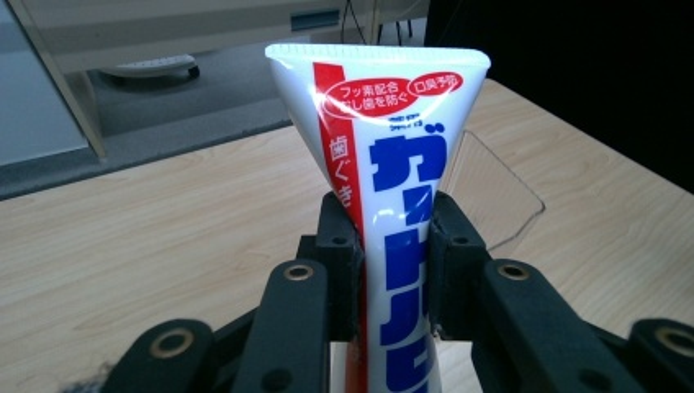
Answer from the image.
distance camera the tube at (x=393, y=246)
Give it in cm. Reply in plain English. Roughly 9 cm.
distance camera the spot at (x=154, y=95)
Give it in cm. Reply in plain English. Roughly 157 cm.
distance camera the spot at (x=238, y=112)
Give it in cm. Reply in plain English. Roughly 152 cm.
